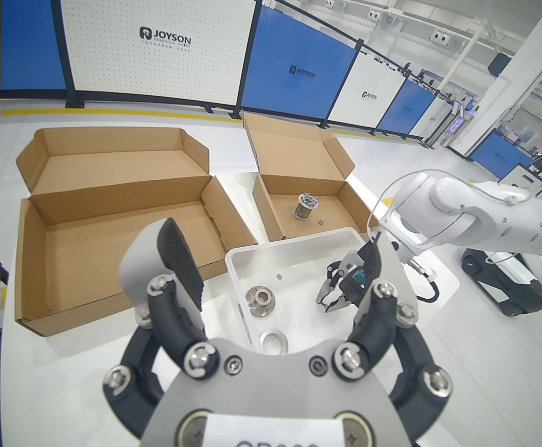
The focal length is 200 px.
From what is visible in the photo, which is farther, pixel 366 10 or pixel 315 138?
pixel 366 10

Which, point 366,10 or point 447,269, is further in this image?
point 366,10

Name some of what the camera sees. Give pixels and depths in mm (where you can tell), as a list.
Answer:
- hub (260,299): 380 mm
- bin (293,241): 392 mm
- ring (274,340)

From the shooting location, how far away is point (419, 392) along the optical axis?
61mm

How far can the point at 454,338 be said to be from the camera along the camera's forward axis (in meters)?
1.109

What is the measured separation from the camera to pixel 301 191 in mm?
629

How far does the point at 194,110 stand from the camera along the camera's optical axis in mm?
1998

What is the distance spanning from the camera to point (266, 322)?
366 millimetres

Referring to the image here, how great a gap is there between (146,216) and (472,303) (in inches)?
79.31

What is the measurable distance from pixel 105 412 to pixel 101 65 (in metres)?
2.161

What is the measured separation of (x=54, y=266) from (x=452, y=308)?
1.890 metres

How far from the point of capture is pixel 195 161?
535 mm

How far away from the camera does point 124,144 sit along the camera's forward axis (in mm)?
504

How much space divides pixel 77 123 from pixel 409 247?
2129mm

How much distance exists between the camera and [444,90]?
3516 mm

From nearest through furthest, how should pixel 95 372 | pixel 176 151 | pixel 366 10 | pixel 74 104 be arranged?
pixel 95 372, pixel 176 151, pixel 74 104, pixel 366 10

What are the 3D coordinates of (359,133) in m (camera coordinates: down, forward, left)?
(-1.401, 3.098, -1.401)

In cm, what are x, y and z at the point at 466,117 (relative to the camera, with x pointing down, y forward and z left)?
(-200.8, 352.3, -372.7)
